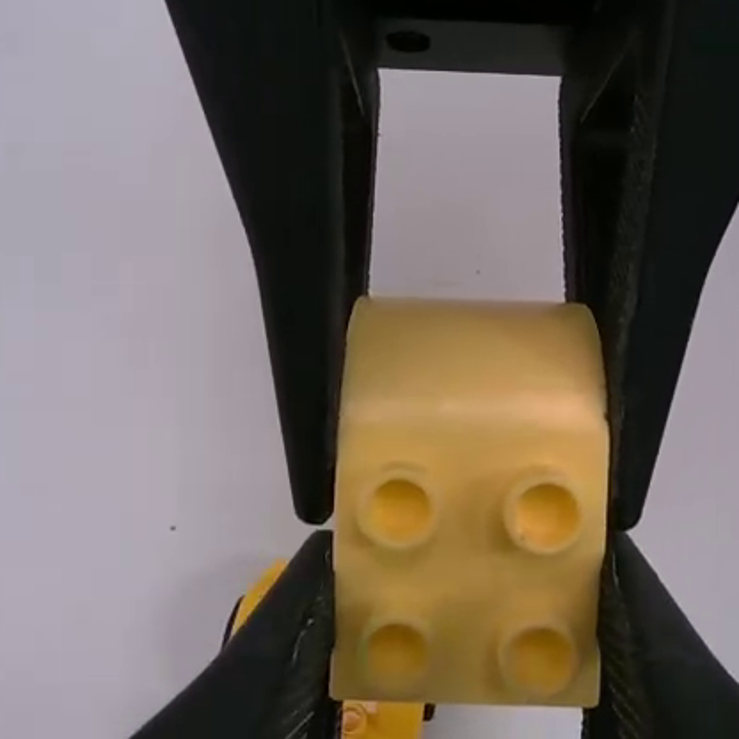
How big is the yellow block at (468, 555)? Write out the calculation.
True span ≈ 4.9 cm
Opposite edges: (464, 703), (477, 303)
Apparent span = √((477 - 464)² + (703 - 303)²) = 400 px
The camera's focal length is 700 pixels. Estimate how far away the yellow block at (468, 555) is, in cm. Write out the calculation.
Depth = focal length × true span / apparent span = 700 × 4.9 / 400 = 8.6 cm
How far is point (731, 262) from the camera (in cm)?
29.8
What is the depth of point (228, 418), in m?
0.252
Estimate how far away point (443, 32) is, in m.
0.113
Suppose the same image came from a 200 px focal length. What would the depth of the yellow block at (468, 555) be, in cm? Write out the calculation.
Depth = focal length × true span / apparent span = 200 × 4.9 / 400 = 2.5 cm
